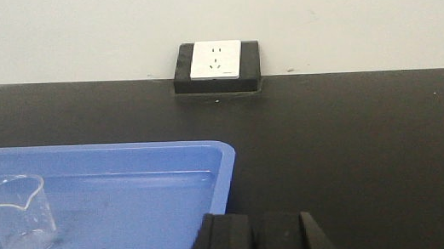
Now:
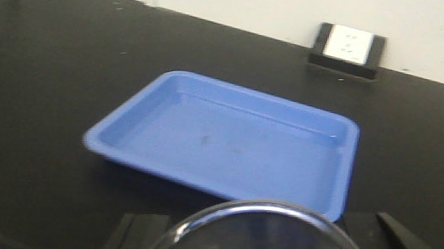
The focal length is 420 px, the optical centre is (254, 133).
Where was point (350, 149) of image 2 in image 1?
[225, 182]
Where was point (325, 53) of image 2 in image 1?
[192, 76]
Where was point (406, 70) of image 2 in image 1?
[291, 71]
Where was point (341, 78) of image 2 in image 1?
[217, 99]
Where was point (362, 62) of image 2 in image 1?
[236, 74]
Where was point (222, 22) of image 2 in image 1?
[66, 80]
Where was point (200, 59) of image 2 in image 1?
[26, 128]
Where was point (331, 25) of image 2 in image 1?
[192, 45]
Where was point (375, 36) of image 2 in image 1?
[243, 43]
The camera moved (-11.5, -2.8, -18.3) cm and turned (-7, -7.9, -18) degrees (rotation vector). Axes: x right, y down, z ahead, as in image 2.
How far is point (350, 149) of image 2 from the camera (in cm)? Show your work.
In image 1: (225, 182)
Lens distortion: small
Without the rotation = (225, 182) rotated by (7, 7.9, 18) degrees = (276, 129)
Parallax in x = 276 - 350 = -74 px
Pixels from centre = 276 - 254 = 22 px
Depth = (focal length × move right - pixels from centre × move ahead) / parallax = (420 × (-11.5) - 22 × (-18.3)) / (-74) = (-4830 - (-402.6)) / (-74) = -4427.4 / (-74) = 59.8 cm
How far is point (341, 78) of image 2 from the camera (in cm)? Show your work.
In image 1: (217, 99)
Lens distortion: small
Without the rotation = (217, 99) rotated by (7, 7.9, 18) degrees = (295, 46)
Parallax in x = 295 - 341 = -46 px
Pixels from centre = 295 - 254 = 41 px
Depth = (focal length × move right - pixels from centre × move ahead) / parallax = (420 × (-11.5) - 41 × (-18.3)) / (-46) = (-4830 - (-750.3)) / (-46) = -4079.7 / (-46) = 88.7 cm
